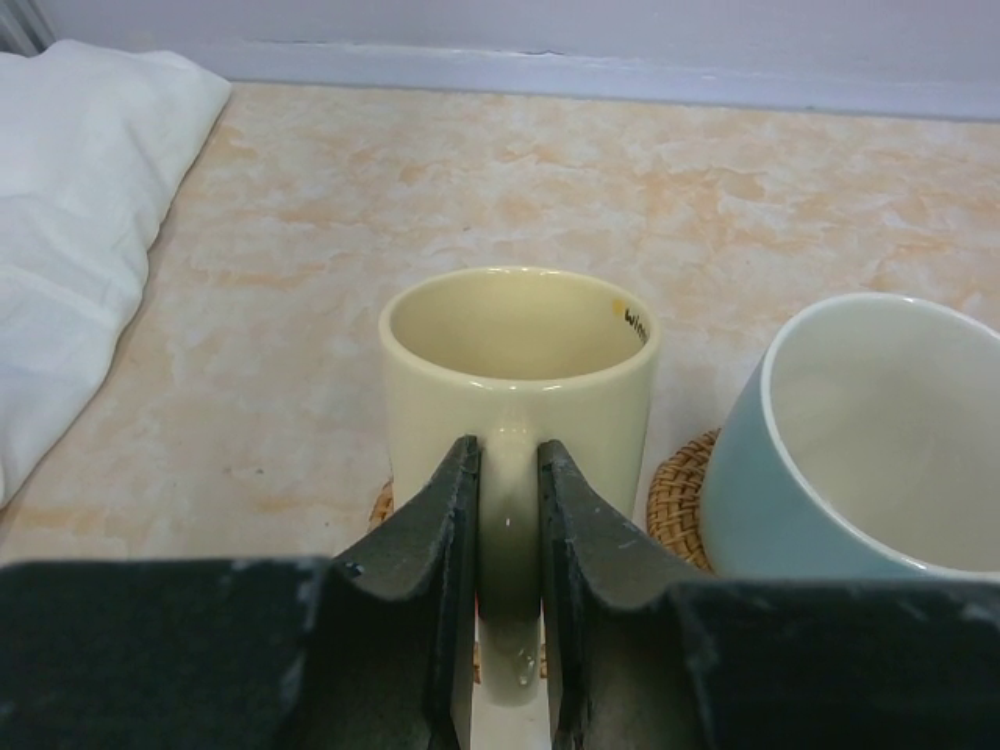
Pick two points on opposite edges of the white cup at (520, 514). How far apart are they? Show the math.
Real size ≈ 12.3 cm
Opposite edges: (520, 267), (520, 703)
Size in the image = 703 - 267 = 436 px
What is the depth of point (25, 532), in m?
0.251
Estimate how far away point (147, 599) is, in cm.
3.3
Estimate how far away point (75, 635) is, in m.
0.032
